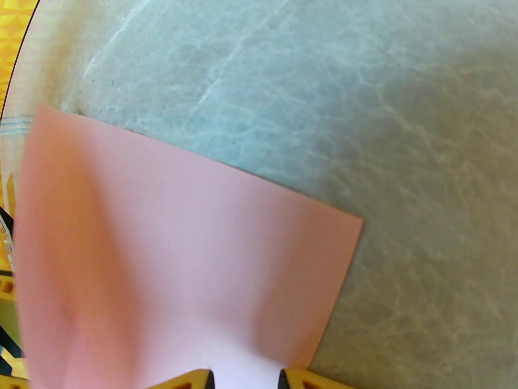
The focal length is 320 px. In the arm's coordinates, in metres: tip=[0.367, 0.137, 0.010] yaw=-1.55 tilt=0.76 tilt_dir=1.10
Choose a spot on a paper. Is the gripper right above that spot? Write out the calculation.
Paper: pixel (168, 236)
Going straight down, the gripper lands at: (261, 363)
Error right in the image ≈ -0.039 m
Error up in the image ≈ 0.037 m
Image right, in the arm's axes = (cos(yaw), sin(yaw)) = (cos(-1.55), sin(-1.55)) = (0.021, -1.000)
Image up, in the arm's axes = (-sin(yaw), cos(yaw)) = (1.000, 0.021)
Move = error right × image right + error up × image up = -0.039 × (0.021, -1.000) + 0.037 × (1.000, 0.021) = (0.036, 0.040) m
New position = tip + move = (0.367, 0.137) + (0.036, 0.040) = (0.403, 0.177) m
Length of the move = √(0.036² + 0.040²) = 0.054 m
Lined up (within 0.02 m)? 0.054 ≥ 0.02, so no
